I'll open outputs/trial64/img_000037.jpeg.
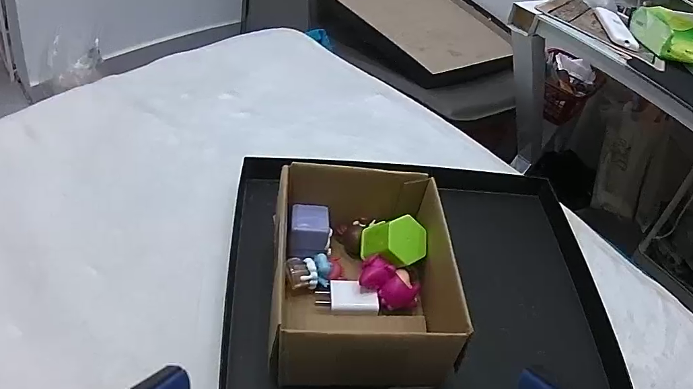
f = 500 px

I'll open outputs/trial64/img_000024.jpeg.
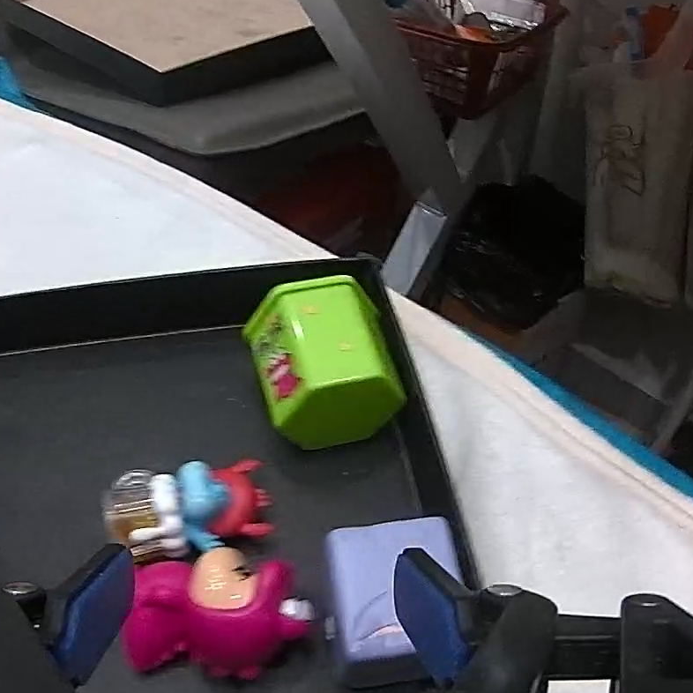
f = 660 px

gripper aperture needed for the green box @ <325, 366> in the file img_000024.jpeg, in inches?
roughly 2 in
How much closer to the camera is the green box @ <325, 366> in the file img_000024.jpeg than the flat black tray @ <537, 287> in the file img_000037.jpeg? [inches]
12 in
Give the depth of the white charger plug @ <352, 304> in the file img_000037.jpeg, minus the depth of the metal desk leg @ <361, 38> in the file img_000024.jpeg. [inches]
3 in
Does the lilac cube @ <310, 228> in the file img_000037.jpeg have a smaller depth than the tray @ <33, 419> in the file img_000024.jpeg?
no
